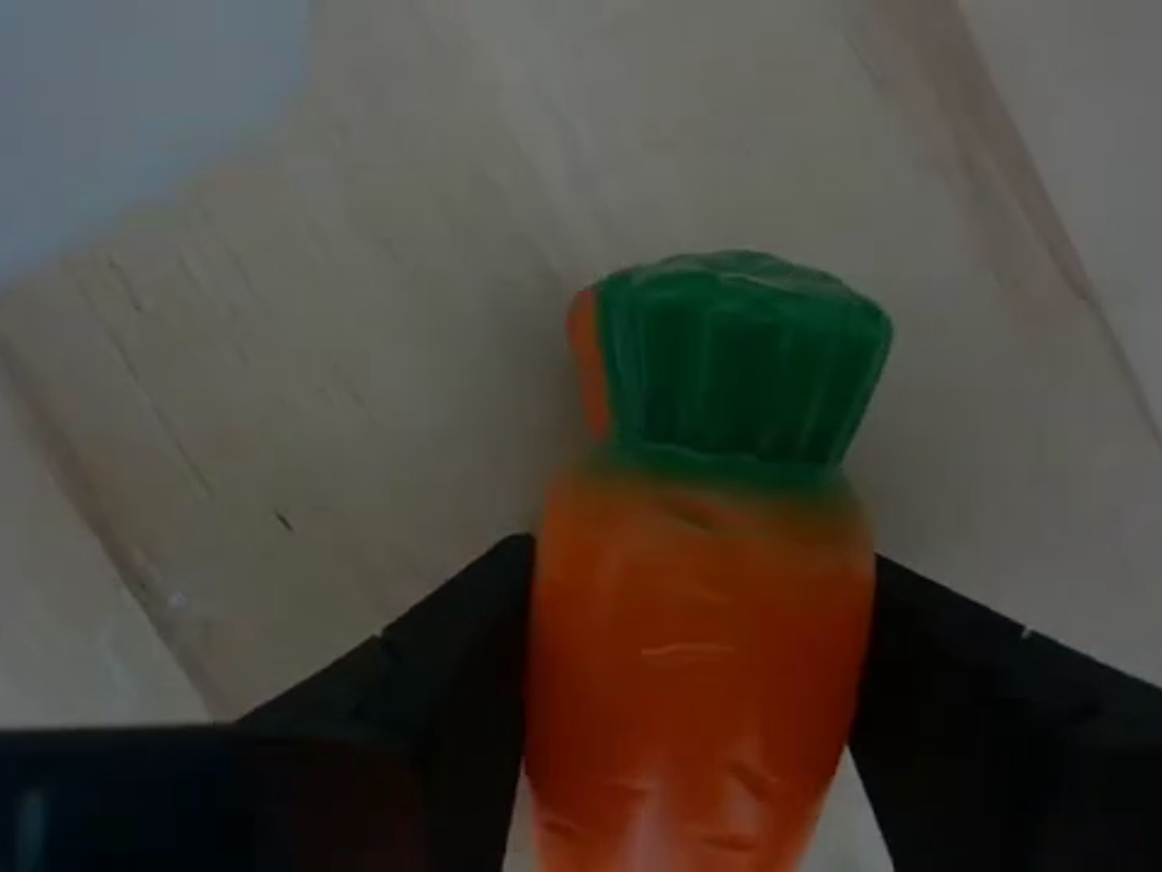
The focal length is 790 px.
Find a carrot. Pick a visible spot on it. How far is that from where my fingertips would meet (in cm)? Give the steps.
Where the fingertips would meet: pixel (680, 579), depth ≈ 11.0 cm
Carrot: pixel (703, 592), depth ≈ 7.5 cm
Ahead = object depth − fingertip depth = 7.5 − 11.0 = -3.5 cm
Right of the fingertips ≈ -0.1 cm
Down from the fingertips ≈ -0.5 cm
Distance = √(ahead² + right² + down²) = √((-3.5)² + (-0.1)² + (-0.5)²) = 3.5 cm
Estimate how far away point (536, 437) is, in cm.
9.9
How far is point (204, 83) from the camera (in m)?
0.094
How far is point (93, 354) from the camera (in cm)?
9.6
